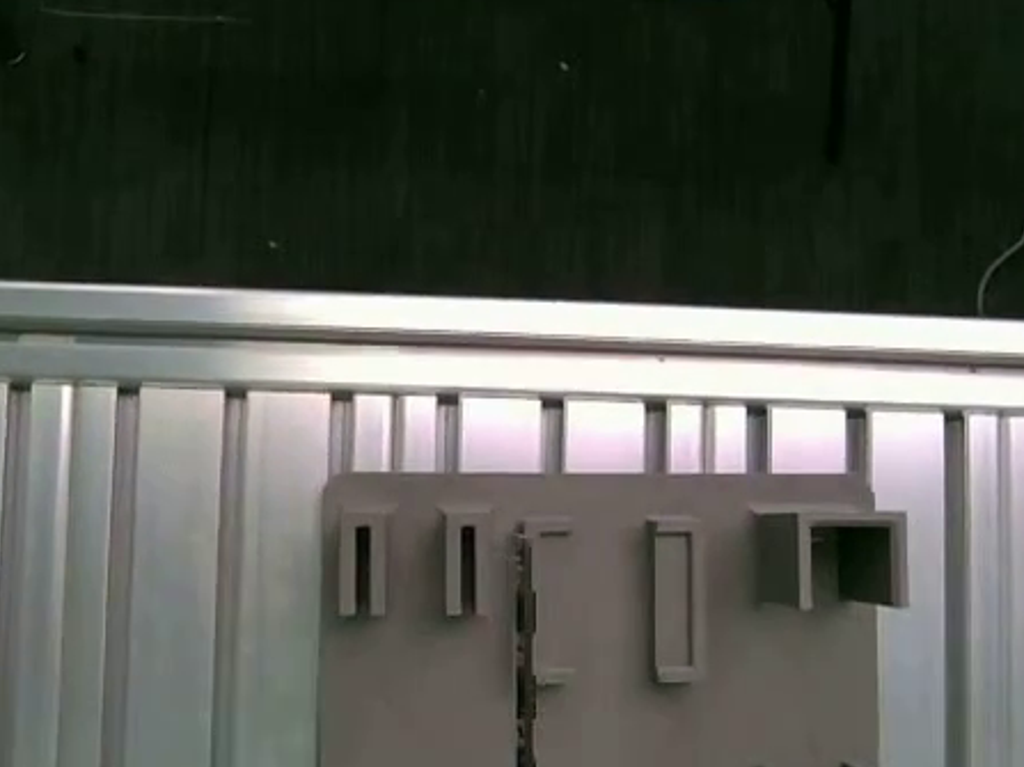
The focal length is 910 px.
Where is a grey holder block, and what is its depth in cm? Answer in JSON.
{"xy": [830, 546], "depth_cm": 33.8}
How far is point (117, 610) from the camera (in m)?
0.330
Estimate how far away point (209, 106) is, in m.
1.119
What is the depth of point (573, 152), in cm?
114.2
